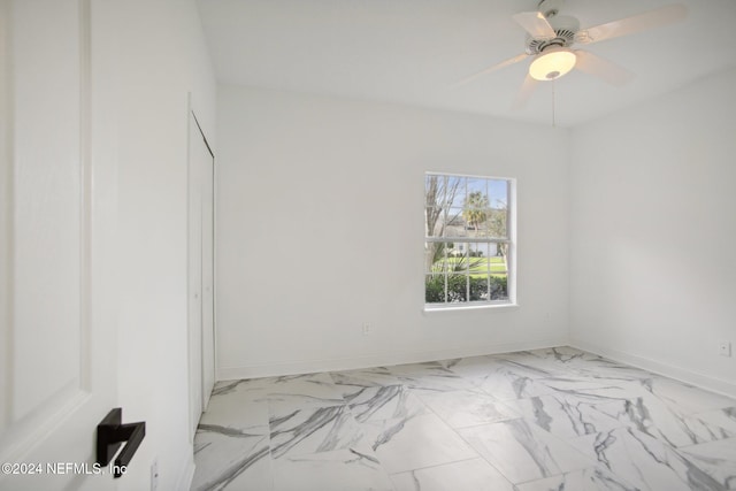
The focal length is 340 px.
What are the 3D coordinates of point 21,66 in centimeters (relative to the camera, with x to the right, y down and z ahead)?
(-41, -21, 40)

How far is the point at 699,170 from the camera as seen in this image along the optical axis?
3008mm

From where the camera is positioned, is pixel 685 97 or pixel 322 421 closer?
pixel 322 421

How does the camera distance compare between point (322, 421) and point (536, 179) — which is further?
point (536, 179)

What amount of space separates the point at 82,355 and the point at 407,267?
3.16 m

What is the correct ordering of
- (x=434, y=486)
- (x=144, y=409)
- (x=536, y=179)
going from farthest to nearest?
(x=536, y=179) > (x=434, y=486) > (x=144, y=409)

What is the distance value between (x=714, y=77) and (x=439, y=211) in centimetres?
257

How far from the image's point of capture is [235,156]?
10.1 feet

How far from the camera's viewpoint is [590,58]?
81.6 inches

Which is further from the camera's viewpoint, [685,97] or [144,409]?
[685,97]

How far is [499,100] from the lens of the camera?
11.3 feet

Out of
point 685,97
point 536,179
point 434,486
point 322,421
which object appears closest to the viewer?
point 434,486

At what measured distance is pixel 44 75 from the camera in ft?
1.46

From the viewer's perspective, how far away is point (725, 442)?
2.11 metres

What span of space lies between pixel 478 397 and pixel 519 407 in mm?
304

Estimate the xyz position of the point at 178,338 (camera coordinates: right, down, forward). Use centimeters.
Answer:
(-94, 46, 167)

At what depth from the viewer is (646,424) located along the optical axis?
2.31 m

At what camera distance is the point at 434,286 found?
12.5 ft

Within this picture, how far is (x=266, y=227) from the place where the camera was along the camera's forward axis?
3.17 metres

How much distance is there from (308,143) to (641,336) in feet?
12.7

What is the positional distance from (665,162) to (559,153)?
3.58 ft

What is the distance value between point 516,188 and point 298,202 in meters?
2.54

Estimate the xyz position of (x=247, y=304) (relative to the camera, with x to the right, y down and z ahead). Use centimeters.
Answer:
(-111, 54, 312)
